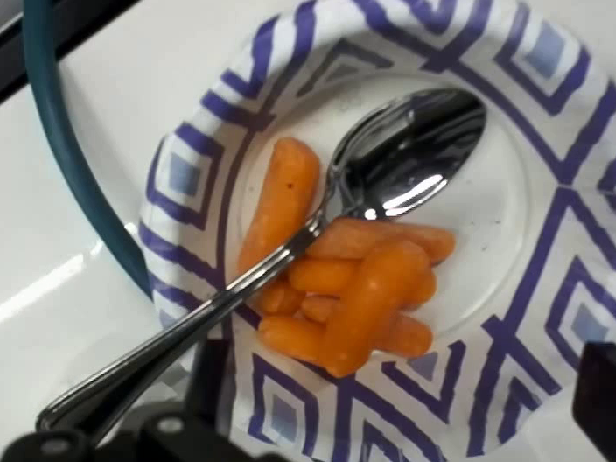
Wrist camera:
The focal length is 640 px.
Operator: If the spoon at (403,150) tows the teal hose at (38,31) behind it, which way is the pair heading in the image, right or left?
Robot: right
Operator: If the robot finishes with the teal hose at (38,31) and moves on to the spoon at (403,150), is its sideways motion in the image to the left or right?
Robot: right
